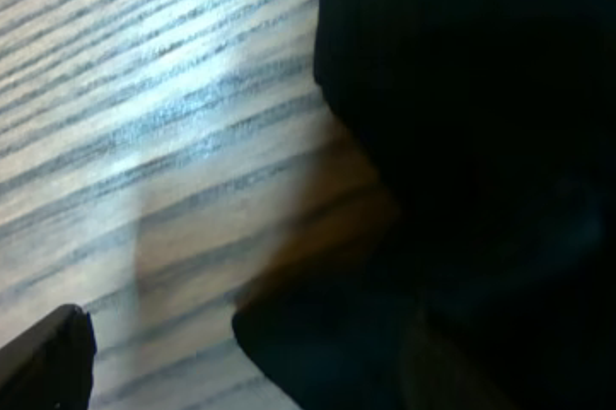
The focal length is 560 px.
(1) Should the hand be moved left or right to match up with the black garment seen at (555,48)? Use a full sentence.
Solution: Relative to my fingers, the black garment seen at (555,48) is on my right.
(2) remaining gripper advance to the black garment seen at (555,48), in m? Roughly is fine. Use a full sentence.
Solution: The axial distance from the jaws to the black garment seen at (555,48) is 0.03 m.
